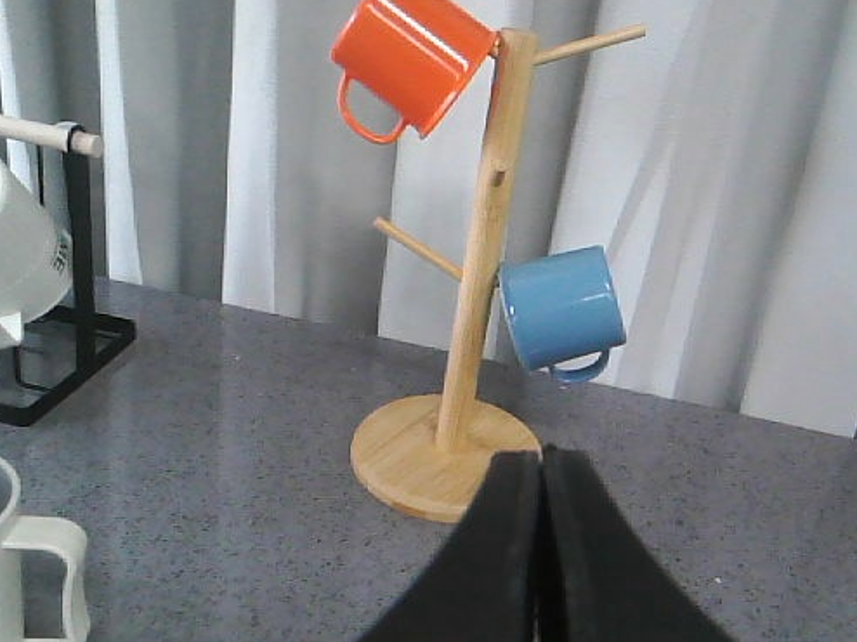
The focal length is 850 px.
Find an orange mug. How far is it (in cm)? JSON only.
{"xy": [410, 44], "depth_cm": 44.9}
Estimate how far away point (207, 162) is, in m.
0.697
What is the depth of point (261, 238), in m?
0.690
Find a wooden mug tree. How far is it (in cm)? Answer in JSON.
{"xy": [422, 452], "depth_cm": 56.3}
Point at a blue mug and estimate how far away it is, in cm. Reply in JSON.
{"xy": [561, 304], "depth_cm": 50.9}
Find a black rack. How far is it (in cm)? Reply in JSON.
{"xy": [101, 335], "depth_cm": 63.5}
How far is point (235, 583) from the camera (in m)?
0.454
